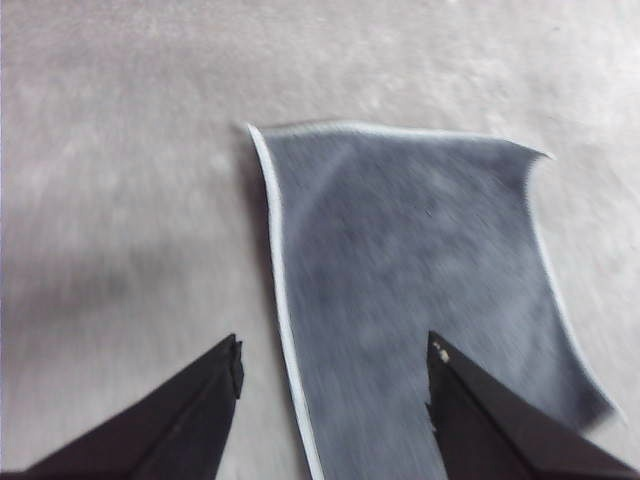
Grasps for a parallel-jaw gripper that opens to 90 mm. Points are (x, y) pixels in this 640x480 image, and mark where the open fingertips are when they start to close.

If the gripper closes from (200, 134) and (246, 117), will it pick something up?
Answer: No

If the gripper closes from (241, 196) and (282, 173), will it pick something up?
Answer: Yes

